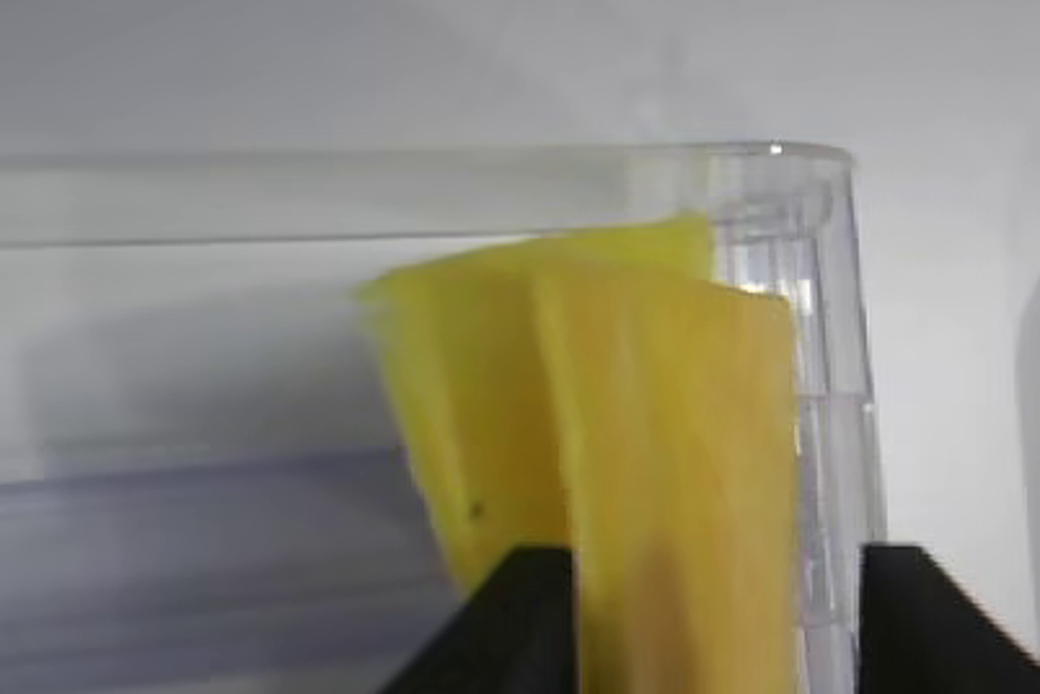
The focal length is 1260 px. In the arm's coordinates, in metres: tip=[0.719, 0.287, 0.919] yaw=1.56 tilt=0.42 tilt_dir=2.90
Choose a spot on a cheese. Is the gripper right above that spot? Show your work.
Cheese: pixel (632, 563)
Where the gripper would land: (706, 614)
Offset right in the image: about -0.007 m
Offset up in the image: about 0.006 m
Image right, in the arm's axes = (cos(yaw), sin(yaw)) = (cos(1.56), sin(1.56)) = (0.011, 1.000)
Image up, in the arm's axes = (-sin(yaw), cos(yaw)) = (-1.000, 0.011)
Move = offset right * image right + offset up * image up = -0.007 * (0.011, 1.000) + 0.006 * (-1.000, 0.011) = (-0.006, -0.007) m
Target = tip + move = (0.719, 0.287) + (-0.006, -0.007) = (0.713, 0.280) m
Distance to move = sqrt((-0.006)^2 + (-0.007)^2) = 0.009 m
Lined up (within 0.02 m)? 0.009 < 0.02, so yes
